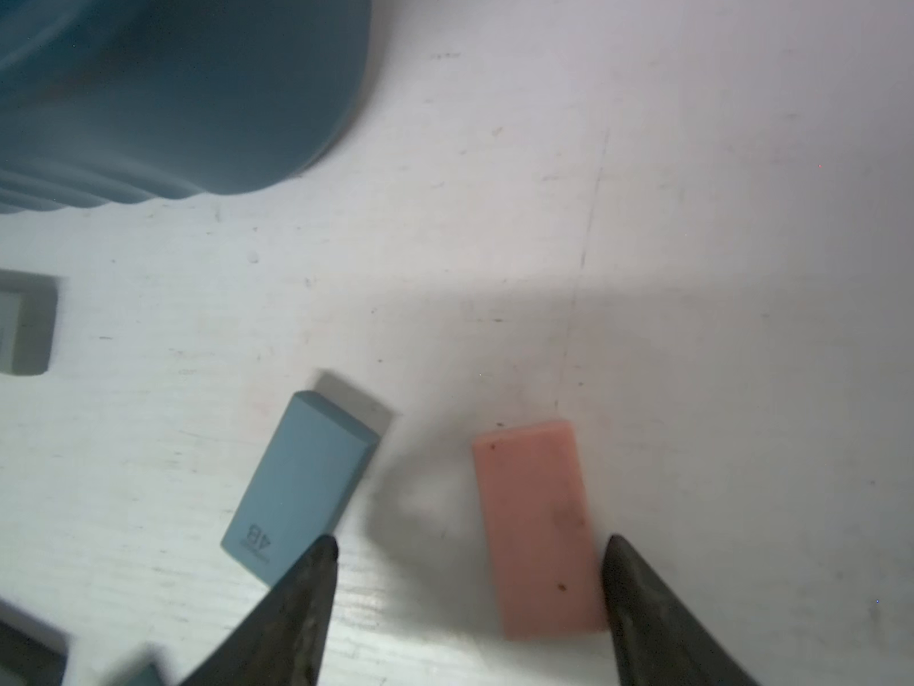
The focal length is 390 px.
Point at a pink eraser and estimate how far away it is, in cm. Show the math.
Pixel: (524, 460)
Edge pixels: (487, 541), (589, 524)
Size in pixels = √((589 - 487)² + (541 - 524)²) = 103 px
Actual size ≈ 2.3 cm
Depth = focal length · actual size / size in pixels = 390 · 2.3 / 103 = 8.7 cm
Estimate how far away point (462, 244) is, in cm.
9.4
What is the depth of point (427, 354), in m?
0.10
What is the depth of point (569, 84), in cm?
9.1
